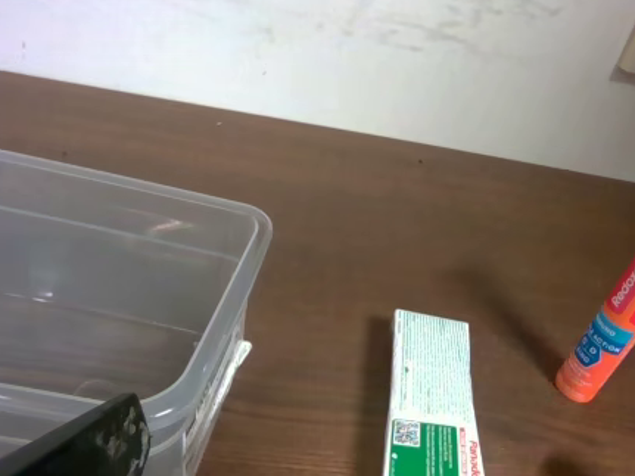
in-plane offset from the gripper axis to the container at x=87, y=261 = Left by 165 mm; down by 50 mm
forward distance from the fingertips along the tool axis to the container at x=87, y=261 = 168 mm
